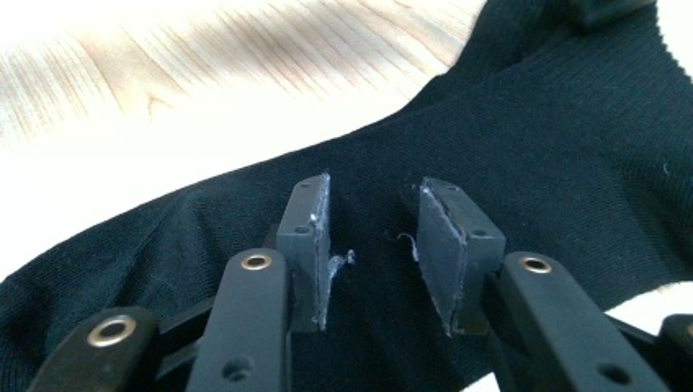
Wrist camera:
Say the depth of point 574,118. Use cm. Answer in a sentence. From where the picture was taken, point 574,118 is about 13.1cm away.
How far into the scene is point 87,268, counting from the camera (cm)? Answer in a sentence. From where the picture was taken, point 87,268 is about 9.2cm away.
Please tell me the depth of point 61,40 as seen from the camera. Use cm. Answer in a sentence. Along the camera's viewing axis, point 61,40 is 16.2cm out.
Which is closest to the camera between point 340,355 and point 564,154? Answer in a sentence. Looking at point 340,355 and point 564,154, what sits nearer the lens is point 340,355.
